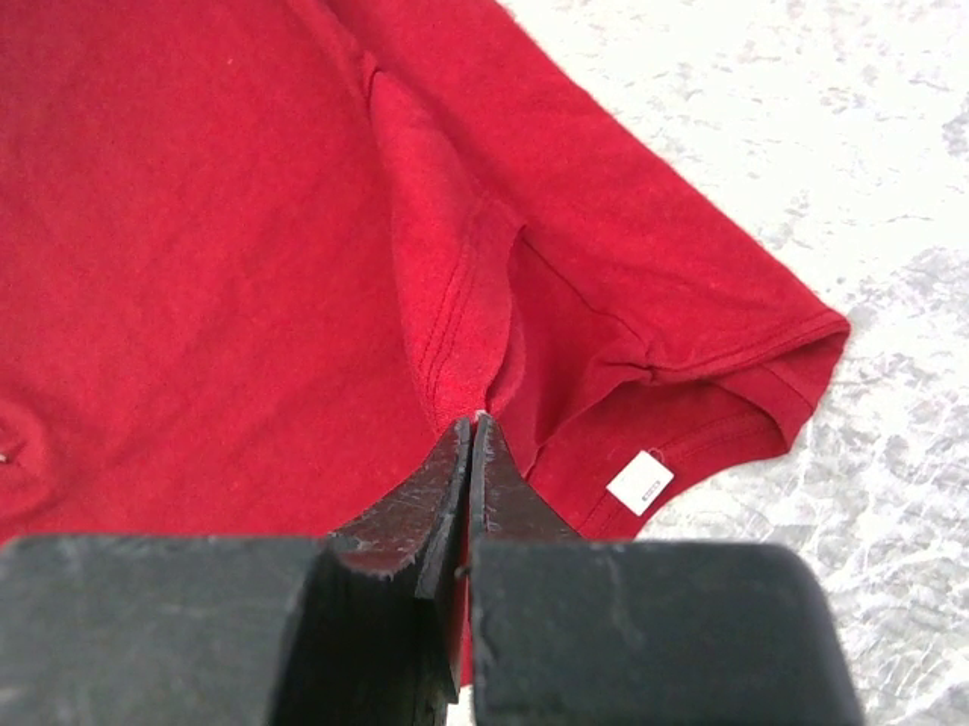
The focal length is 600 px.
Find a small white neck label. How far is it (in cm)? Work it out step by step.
Position in the image: (641, 483)
Edge pixels: (622, 503), (657, 462)
Size in pixels = √((657 - 622)² + (503 - 462)²) = 54 px
Physical size ≈ 2.6 cm
Distance from the camera = focal length × physical size / size in pixels = 600 × 2.6 / 54 = 28.9 cm
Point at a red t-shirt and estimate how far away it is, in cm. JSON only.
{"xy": [311, 230], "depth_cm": 31.9}
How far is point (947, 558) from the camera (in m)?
0.28
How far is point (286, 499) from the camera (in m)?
0.31
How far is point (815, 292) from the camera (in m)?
0.29
